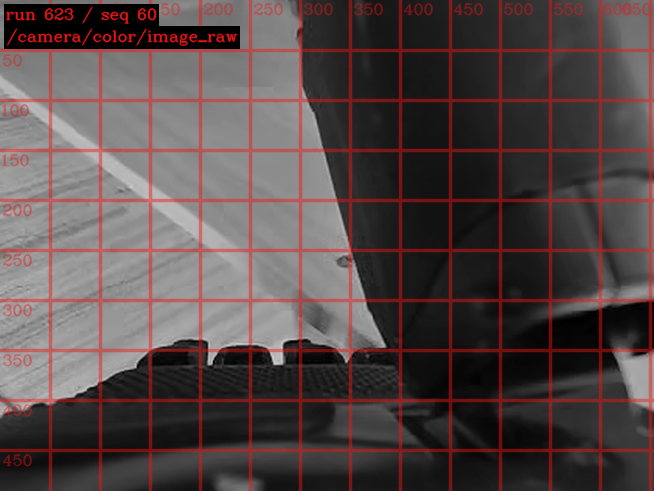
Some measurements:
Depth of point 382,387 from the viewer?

7 centimetres

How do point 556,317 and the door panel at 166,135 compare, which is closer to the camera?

point 556,317

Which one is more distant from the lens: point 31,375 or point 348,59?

point 31,375

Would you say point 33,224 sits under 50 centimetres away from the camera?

no

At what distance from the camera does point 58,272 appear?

81 centimetres

